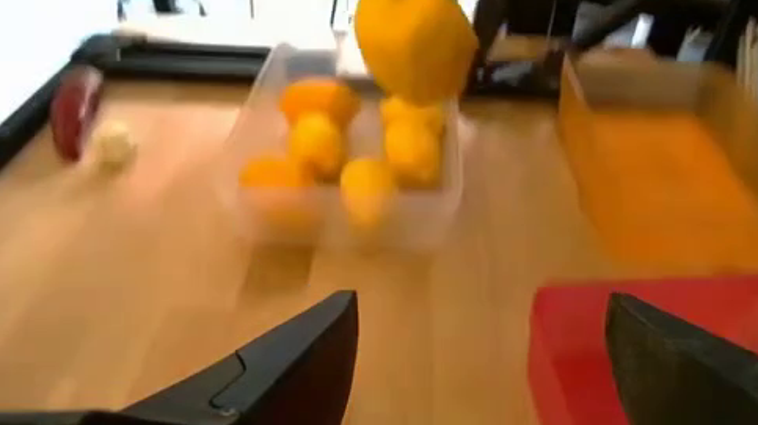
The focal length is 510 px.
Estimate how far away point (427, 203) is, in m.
0.371
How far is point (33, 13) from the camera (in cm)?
254.0
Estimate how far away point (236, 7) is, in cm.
253.7
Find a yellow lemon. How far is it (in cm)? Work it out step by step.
Location: (416, 38)
Opposite edges: (368, 66), (460, 9)
Span in the image = sqrt((460 - 368)**2 + (66 - 9)**2) = 108 px
Real span ~ 4.5 cm
Depth = focal length * real span / span in the image = 510 * 4.5 / 108 = 21.2 cm
